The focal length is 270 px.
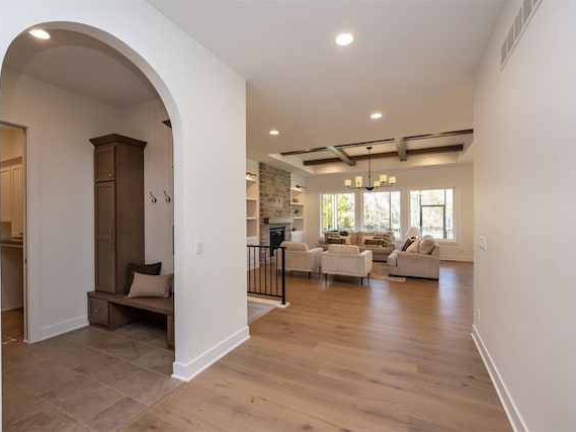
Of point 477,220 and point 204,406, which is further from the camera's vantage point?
point 477,220

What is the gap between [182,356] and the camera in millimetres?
2192

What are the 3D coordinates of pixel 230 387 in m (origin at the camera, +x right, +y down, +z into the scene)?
(-0.44, 1.33, 2.07)

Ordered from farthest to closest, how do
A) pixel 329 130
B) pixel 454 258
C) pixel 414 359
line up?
pixel 454 258 > pixel 329 130 > pixel 414 359

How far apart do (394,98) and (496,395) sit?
10.5 feet

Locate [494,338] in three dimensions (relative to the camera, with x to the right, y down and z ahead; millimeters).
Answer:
(1678, 993, 2119)

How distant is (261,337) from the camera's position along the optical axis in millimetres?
2933

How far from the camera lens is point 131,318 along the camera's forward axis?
11.0 feet

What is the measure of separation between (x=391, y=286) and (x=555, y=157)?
4109 millimetres

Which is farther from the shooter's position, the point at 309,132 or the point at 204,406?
the point at 309,132

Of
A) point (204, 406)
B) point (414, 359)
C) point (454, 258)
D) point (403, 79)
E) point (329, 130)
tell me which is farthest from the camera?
point (454, 258)

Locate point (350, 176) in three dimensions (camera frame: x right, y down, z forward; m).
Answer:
(2.19, -1.37, 9.16)

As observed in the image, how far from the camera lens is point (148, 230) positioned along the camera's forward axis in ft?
11.7

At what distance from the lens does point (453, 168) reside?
7.81 m

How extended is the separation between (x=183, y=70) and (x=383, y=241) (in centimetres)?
691

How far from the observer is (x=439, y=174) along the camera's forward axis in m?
7.94

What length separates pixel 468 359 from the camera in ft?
7.88

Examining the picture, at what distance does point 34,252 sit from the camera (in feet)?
9.57

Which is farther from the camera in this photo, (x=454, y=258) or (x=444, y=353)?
(x=454, y=258)

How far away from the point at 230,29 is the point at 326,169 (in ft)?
23.7

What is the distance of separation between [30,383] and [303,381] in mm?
2155

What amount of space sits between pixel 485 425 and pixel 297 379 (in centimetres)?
127

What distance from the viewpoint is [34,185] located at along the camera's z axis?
9.63ft
